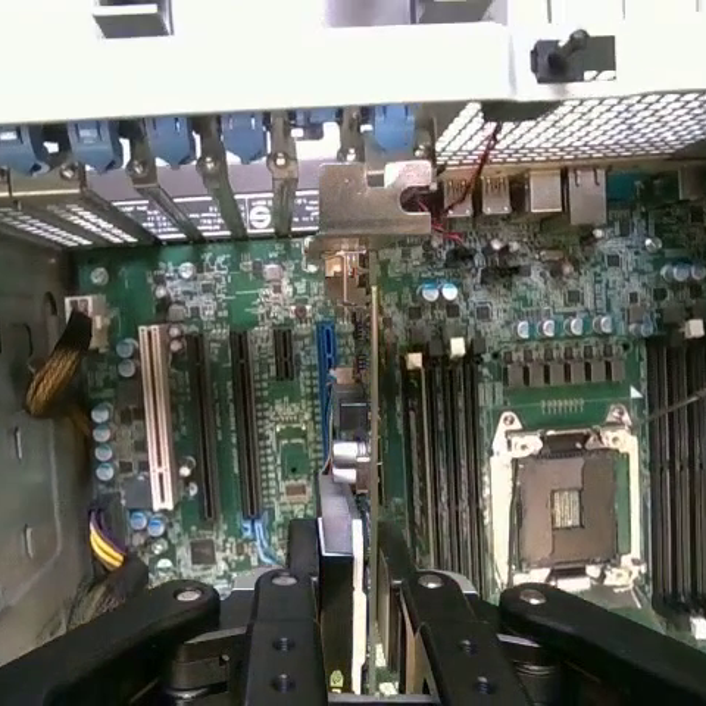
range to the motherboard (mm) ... 281
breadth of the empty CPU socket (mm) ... 48
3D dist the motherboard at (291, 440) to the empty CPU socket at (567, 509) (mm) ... 142
